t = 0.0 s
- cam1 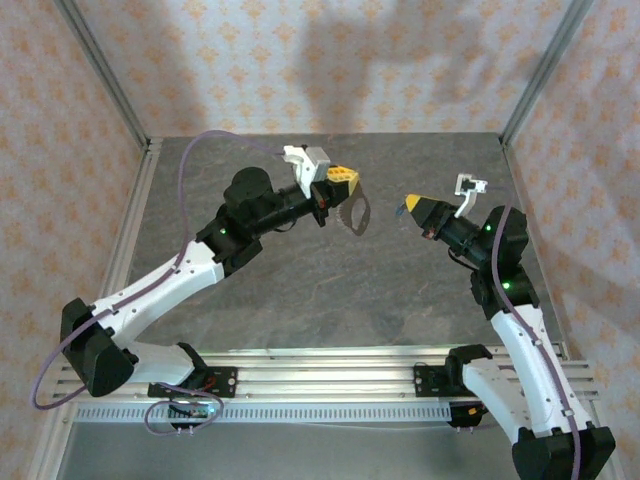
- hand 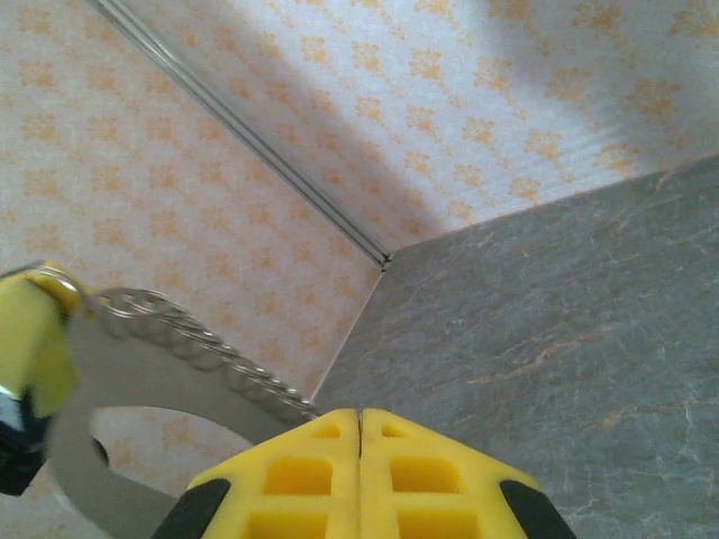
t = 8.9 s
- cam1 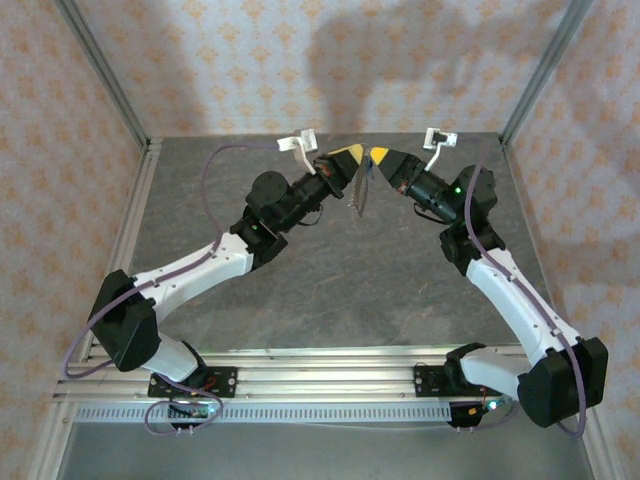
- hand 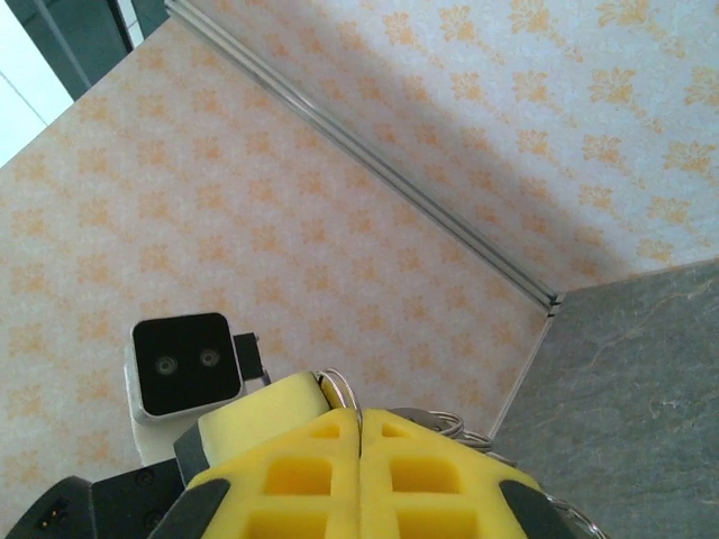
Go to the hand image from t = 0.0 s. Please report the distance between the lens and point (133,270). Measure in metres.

Around 0.772 meters.

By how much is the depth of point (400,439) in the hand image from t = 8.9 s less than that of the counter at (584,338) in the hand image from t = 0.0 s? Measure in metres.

0.399 meters.

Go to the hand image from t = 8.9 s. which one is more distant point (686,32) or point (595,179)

Point (595,179).

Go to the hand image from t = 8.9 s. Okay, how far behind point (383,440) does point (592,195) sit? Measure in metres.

Around 0.564 meters.

